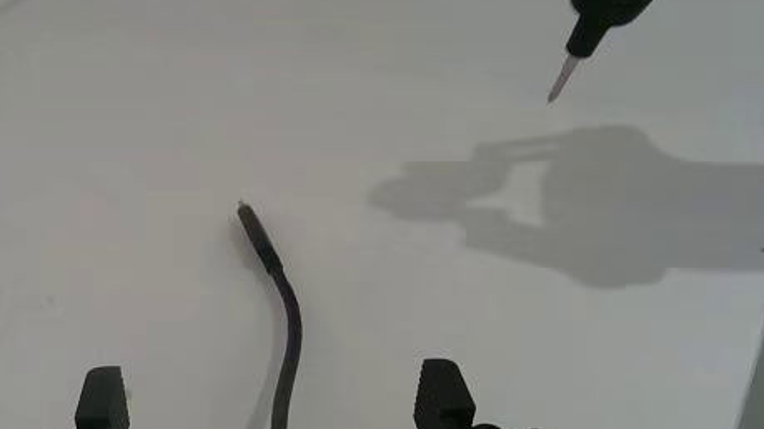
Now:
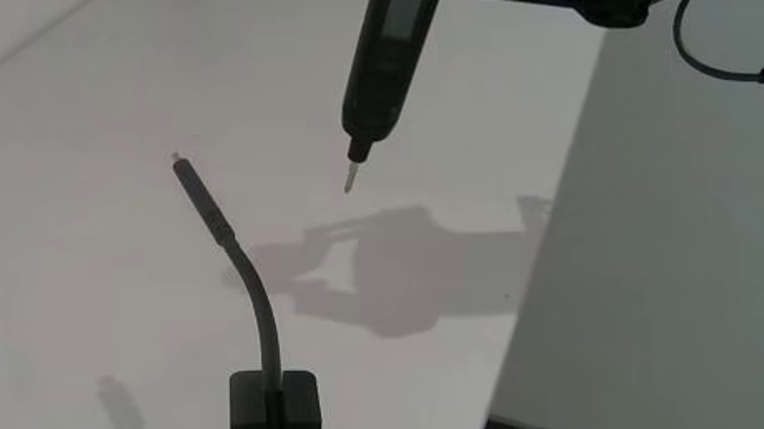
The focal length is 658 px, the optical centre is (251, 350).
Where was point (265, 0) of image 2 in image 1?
out of view
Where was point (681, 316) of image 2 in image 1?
out of view
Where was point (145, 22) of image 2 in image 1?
out of view
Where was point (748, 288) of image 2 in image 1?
out of view
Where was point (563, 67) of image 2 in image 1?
out of view
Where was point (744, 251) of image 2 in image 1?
out of view
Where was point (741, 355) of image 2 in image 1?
out of view
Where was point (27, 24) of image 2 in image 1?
out of view
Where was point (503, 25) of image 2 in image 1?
out of view
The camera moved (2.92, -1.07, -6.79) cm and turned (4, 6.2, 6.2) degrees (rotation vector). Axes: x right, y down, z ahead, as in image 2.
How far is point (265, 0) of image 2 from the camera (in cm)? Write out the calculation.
Match in image 1: out of view, so can't triangulate
Depth ~ 62.1 cm
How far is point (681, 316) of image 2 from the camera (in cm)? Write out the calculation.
Match in image 1: out of view, so can't triangulate
Depth ~ 89.2 cm
